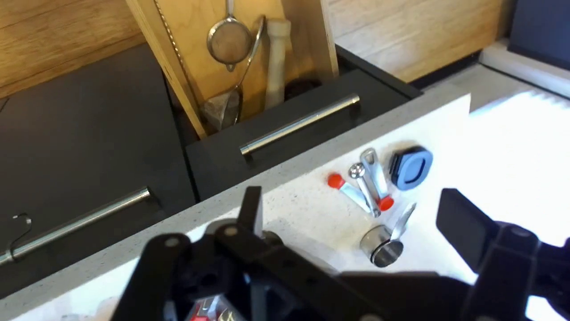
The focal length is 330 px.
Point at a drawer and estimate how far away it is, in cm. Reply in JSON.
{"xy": [220, 167], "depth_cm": 42.1}
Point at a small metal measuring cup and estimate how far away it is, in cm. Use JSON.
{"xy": [380, 244], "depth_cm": 46.0}
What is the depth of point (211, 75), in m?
0.57
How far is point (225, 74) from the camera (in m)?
0.58
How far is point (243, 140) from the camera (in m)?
0.46
